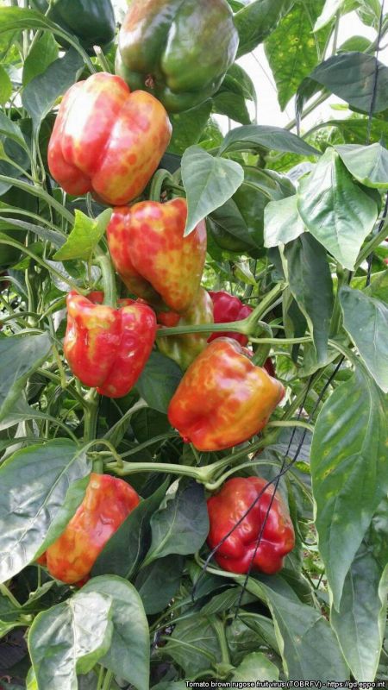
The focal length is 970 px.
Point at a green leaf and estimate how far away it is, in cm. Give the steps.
Position in the image: (310, 286)
Edge pixels: (302, 235), (326, 359)
Span in pixels = √((326 − 302)² + (359 − 235)²) = 126 px
Actual span ≈ 9.4 cm
Distance from the camera = focal length × actual span / span in pixels = 970 × 9.4 / 126 = 72.4 cm
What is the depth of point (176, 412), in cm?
82.4
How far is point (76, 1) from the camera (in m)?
0.866
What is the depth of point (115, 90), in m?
0.763
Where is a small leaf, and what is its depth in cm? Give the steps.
Position in the image: (336, 209)
Edge pixels: (320, 159), (353, 267)
Span in pixels = √((353 − 320)² + (267 − 159)²) = 113 px
Actual span ≈ 7.7 cm
Distance from the camera = focal length × actual span / span in pixels = 970 × 7.7 / 113 = 66.1 cm
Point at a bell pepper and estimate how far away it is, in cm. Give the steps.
Position in the image: (108, 139)
Edge pixels: (85, 192), (125, 84)
Span in pixels = √((125 − 85)² + (192 − 84)²) = 115 px
Actual span ≈ 9.1 cm
Distance from the camera = focal length × actual span / span in pixels = 970 × 9.1 / 115 = 76.8 cm
